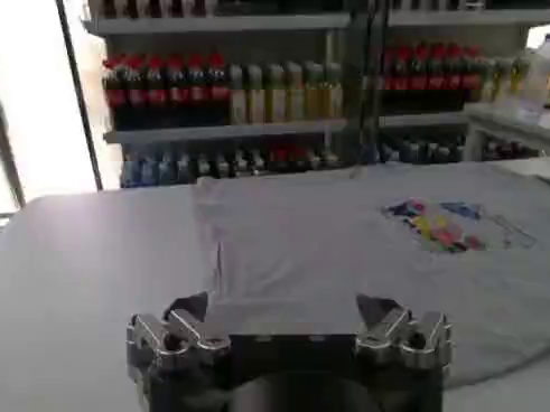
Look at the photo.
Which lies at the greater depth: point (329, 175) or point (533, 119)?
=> My answer is point (533, 119).
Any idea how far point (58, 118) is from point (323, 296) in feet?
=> roughly 6.4 ft
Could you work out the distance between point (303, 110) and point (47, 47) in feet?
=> Roughly 4.2 ft.
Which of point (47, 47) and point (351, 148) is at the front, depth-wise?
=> Point (351, 148) is in front.
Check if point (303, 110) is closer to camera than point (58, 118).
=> Yes.
